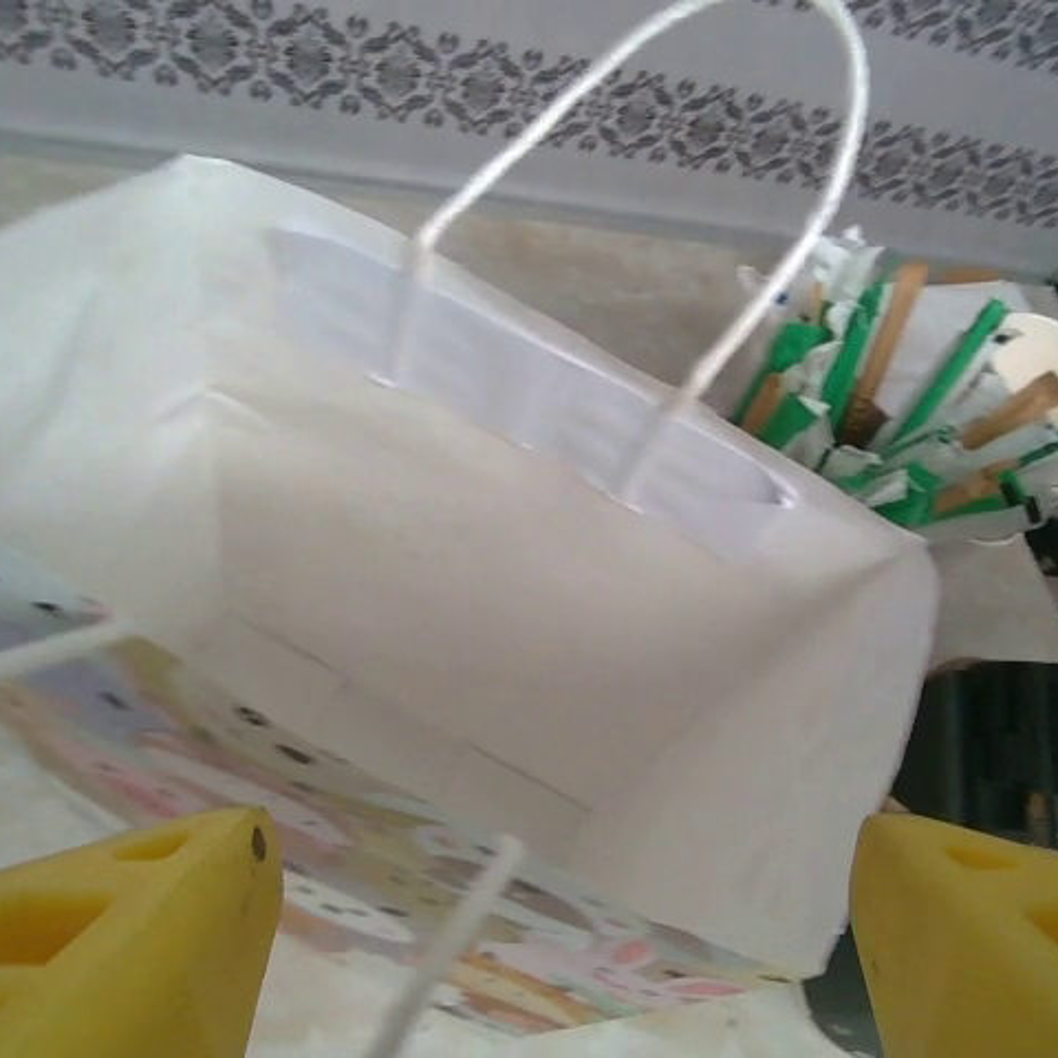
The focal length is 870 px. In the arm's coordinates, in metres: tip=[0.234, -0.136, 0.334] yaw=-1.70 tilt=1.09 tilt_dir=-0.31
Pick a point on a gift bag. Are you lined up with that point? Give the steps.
Gift bag: at (225, 397)
Spot straight below the gripper: (311, 1050)
Offset right in the image ~ -0.072 m
Offset up in the image ~ 0.174 m
Image right, in the arm's axes = (cos(yaw), sin(yaw)) = (cos(-1.70), sin(-1.70)) = (-0.129, -0.992)
Image up, in the arm's axes = (-sin(yaw), cos(yaw)) = (0.992, -0.129)
Move = offset right * image right + offset up * image up = -0.072 * (-0.129, -0.992) + 0.174 * (0.992, -0.129) = (0.182, 0.049) m
Goal = tip + move = (0.234, -0.136) + (0.182, 0.049) = (0.416, -0.087) m
Distance to move = sqrt(0.182**2 + 0.049**2) = 0.188 m
Lined up (within 0.02 m)? 0.188 >= 0.02, so no
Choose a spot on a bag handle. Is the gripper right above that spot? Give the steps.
Bag handle: at (422, 247)
Spot straight below the gripper: (311, 1050)
Offset right in the image ~ -0.022 m (as if seen from straight overhead; perspective puts the point's pixel right of the landing spot)
Offset up in the image ~ 0.155 m
Image right, in the arm's axes = (cos(yaw), sin(yaw)) = (cos(-1.70), sin(-1.70)) = (-0.129, -0.992)
Image up, in the arm's axes = (-sin(yaw), cos(yaw)) = (0.992, -0.129)
Move = offset right * image right + offset up * image up = -0.022 * (-0.129, -0.992) + 0.155 * (0.992, -0.129) = (0.157, 0.002) m
Goal = tip + move = (0.234, -0.136) + (0.157, 0.002) = (0.391, -0.134) m
Distance to move = sqrt(0.157**2 + 0.002**2) = 0.157 m
Lined up (within 0.02 m)? 0.157 >= 0.02, so no
